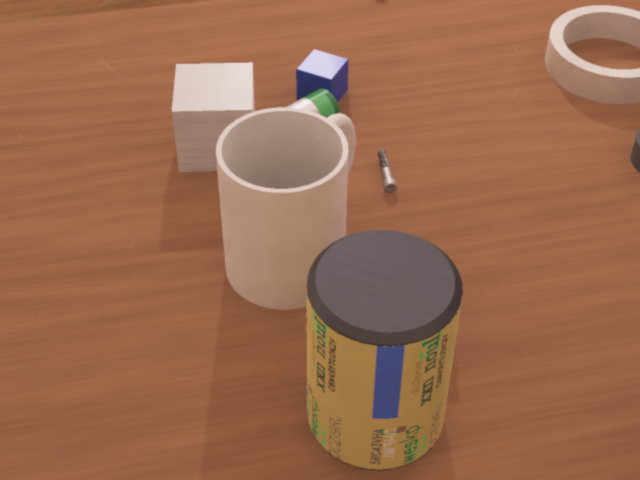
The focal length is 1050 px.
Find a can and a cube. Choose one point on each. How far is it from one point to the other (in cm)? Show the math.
Can: pixel (380, 347), depth: about 47.1 cm
Cube: pixel (322, 75), depth: about 74.4 cm
Difference across the image: about 16.7 cm
Depth difference = 74.4 - 47.1 = 27.3 cm
Total distance = sqrt(difference across the image^2 + depth difference^2) = sqrt(16.7^2 + 27.3^2) = 32.0 cm
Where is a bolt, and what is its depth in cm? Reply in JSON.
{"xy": [386, 173], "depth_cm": 70.2}
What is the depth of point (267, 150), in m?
0.628
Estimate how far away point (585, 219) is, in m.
0.682
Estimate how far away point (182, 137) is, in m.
0.692
